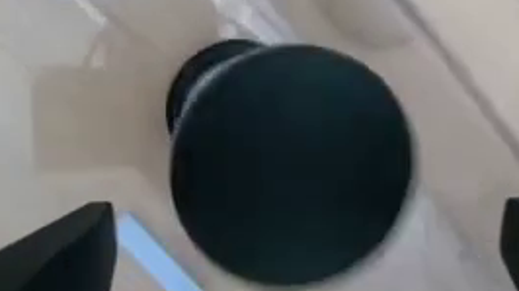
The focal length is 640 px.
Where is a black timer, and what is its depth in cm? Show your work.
Location: (293, 166)
Endpoints: (170, 163), (414, 163)
Size in pixels = 414 - 170 = 244 px
Actual size ≈ 4.5 cm
Distance = focal length · actual size / size in pixels = 640 · 4.5 / 244 = 11.8 cm
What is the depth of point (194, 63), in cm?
20.9
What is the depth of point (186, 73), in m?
0.208
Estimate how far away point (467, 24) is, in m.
0.224
